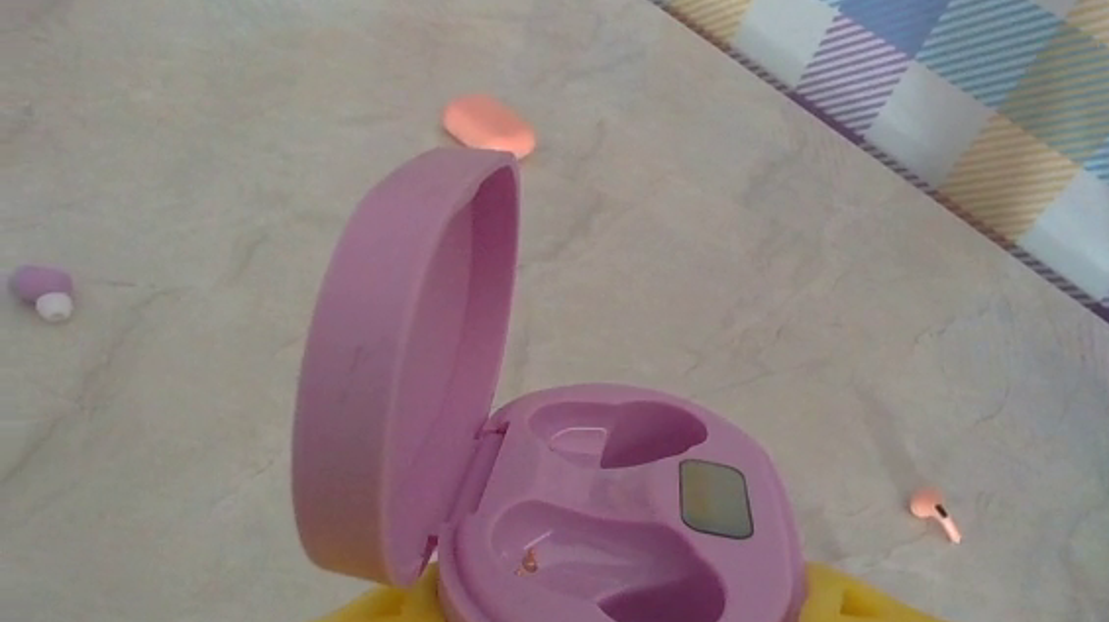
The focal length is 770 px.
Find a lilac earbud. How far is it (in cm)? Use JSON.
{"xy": [46, 287], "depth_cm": 31.5}
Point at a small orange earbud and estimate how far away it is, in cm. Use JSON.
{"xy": [927, 503], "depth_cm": 40.6}
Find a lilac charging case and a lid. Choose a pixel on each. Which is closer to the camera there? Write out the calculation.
Lilac charging case: at (613, 526), depth ~ 8.4 cm
Lid: at (413, 311), depth ~ 6.1 cm
Compare the depths: 6.1 < 8.4
Answer: lid
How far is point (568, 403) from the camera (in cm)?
10.7
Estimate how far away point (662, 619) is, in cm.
8.1
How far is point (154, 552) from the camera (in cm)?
26.7
